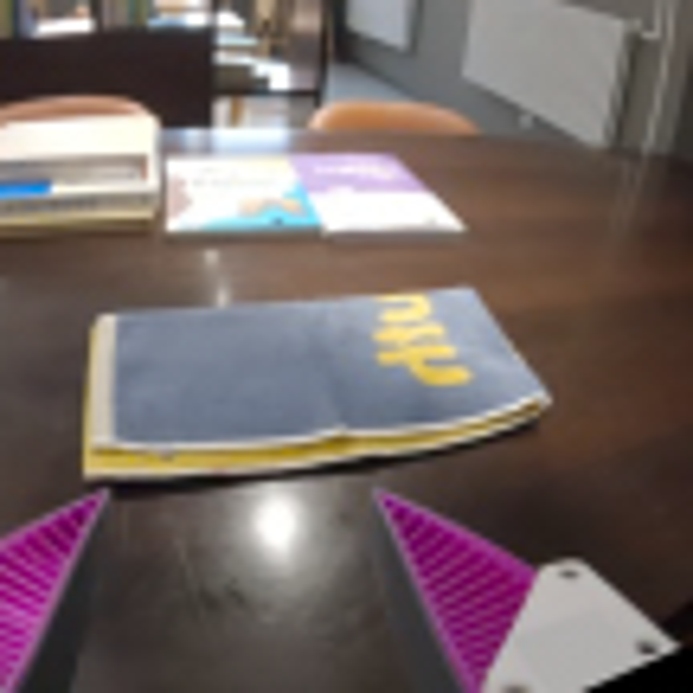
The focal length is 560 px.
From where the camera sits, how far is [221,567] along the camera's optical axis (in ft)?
0.995

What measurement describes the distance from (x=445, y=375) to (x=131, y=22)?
1525 mm

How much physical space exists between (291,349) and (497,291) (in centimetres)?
25.9

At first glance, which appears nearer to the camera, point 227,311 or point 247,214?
point 227,311

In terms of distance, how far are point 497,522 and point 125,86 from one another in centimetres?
157.0

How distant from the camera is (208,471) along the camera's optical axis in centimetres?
34.5

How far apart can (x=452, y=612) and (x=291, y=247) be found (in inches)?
21.10

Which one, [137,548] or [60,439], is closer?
[137,548]

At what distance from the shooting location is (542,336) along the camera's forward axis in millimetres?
536

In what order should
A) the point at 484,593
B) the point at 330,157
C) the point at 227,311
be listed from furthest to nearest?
the point at 330,157, the point at 227,311, the point at 484,593

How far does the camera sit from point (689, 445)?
1.423 feet

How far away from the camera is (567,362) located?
50.9cm

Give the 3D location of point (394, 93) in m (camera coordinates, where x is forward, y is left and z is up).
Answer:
(4.429, -0.479, 2.114)

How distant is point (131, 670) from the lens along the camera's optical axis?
9.49 inches

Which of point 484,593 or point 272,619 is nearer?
point 484,593

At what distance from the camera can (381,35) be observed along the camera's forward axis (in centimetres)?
444.8

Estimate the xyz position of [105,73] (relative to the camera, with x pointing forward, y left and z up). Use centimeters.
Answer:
(138.8, 67.9, 79.4)

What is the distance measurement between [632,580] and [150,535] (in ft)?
1.054

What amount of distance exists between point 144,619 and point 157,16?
169.1 centimetres

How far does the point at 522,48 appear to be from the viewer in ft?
9.136

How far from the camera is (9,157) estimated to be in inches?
20.98

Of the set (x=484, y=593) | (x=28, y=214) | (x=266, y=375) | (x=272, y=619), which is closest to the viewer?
(x=484, y=593)

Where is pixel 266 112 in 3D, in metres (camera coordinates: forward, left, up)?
(2.913, 0.414, 1.298)
